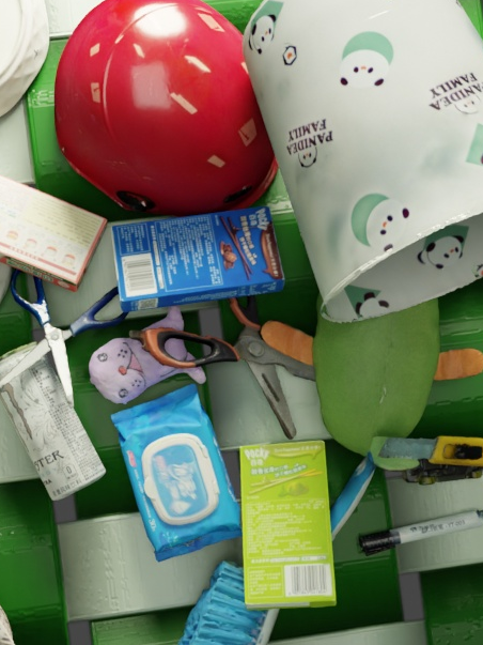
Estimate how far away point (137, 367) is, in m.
0.942
